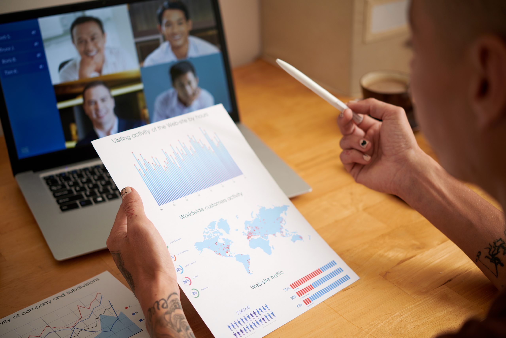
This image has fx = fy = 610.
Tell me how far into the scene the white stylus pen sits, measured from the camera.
approx. 80.5 cm
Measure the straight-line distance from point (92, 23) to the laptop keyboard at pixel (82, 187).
approx. 24.3 cm
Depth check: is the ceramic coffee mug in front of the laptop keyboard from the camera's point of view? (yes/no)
no
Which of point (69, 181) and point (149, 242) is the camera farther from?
point (69, 181)
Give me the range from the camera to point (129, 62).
approx. 92.6 cm
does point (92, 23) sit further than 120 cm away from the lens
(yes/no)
no
